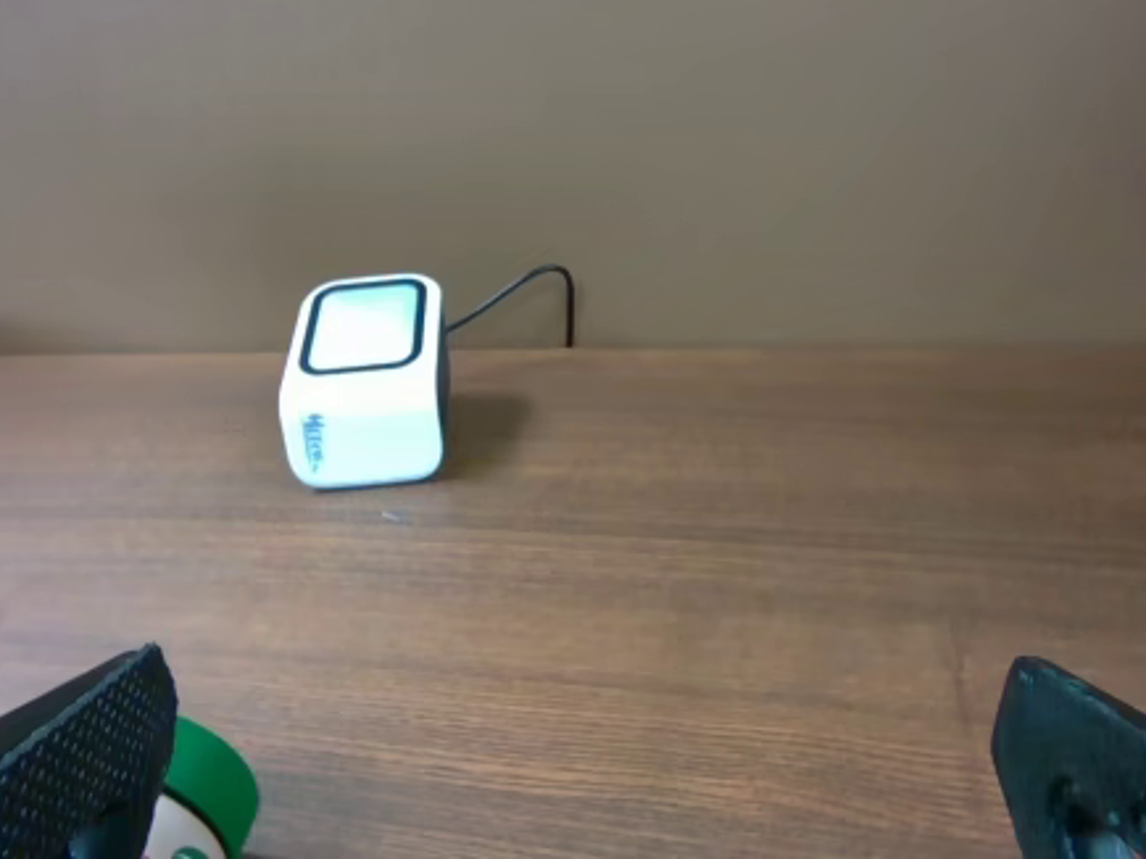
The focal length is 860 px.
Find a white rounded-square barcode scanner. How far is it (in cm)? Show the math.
Location: (362, 399)
Endpoints: (283, 382), (446, 382)
Span in the image = 446 - 283 = 163 px
Real span ≈ 9.3 cm
Depth = focal length * real span / span in the image = 860 * 9.3 / 163 = 49.1 cm
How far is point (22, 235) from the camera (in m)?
0.694
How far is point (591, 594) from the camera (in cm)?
39.3
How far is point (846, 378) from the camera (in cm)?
56.9
